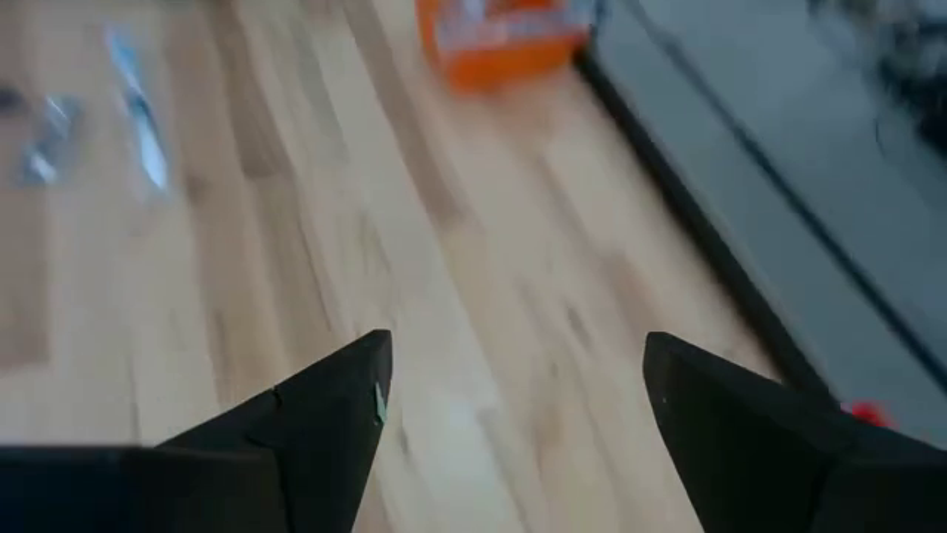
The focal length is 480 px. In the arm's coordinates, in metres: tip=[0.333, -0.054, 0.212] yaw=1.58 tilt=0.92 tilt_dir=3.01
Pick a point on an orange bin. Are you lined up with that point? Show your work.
Orange bin: pixel (494, 42)
Going straight down, the gripper lands at: (421, 483)
Gap right in the image: about 0.041 m
Gap up in the image: about 0.378 m
Image right, in the arm's axes = (cos(yaw), sin(yaw)) = (cos(1.58), sin(1.58)) = (-0.009, 1.000)
Image up, in the arm's axes = (-sin(yaw), cos(yaw)) = (-1.000, -0.009)
Move = gap right * image right + gap up * image up = 0.041 * (-0.009, 1.000) + 0.378 * (-1.000, -0.009) = (-0.378, 0.038) m
Target = tip + move = (0.333, -0.054) + (-0.378, 0.038) = (-0.045, -0.016) m
Length of the move = sqrt((-0.378)^2 + 0.038^2) = 0.380 m
Lined up (within 0.02 m)? 0.380 >= 0.02, so no
